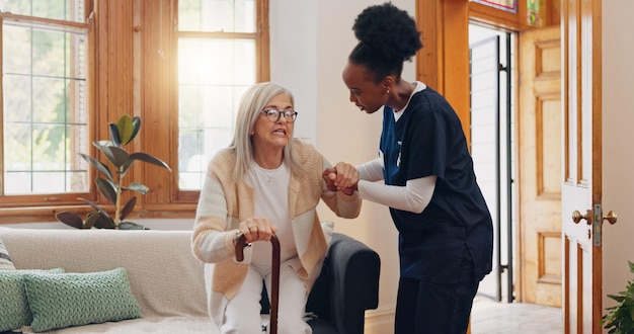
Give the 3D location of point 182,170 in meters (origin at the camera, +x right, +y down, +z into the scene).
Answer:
(-0.89, 0.02, 4.54)

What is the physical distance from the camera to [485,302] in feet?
18.2

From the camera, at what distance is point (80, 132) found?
14.5 ft

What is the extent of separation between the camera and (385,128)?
2344mm

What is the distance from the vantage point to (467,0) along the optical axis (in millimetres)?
4062

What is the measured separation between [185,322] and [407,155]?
1245 mm

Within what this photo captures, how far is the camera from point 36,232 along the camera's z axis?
9.71 feet

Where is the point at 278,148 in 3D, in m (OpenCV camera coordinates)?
(-0.14, -0.07, 2.49)

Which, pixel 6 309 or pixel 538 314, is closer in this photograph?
pixel 6 309

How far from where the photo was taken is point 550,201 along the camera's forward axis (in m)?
5.32

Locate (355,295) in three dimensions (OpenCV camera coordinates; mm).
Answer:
(146, 480, 2561)

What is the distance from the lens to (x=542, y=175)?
540cm

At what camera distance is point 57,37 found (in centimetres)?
433

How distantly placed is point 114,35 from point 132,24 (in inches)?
5.2

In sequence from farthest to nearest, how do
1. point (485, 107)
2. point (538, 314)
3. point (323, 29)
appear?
point (485, 107)
point (538, 314)
point (323, 29)

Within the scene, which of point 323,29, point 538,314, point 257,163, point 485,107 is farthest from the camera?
point 485,107

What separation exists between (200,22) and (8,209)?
5.46 feet

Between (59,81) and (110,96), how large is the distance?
347mm

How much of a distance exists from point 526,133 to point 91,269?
148 inches

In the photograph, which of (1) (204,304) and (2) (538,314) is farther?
(2) (538,314)

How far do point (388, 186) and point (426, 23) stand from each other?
2107 mm

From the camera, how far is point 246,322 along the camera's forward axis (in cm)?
230

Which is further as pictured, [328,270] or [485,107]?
[485,107]
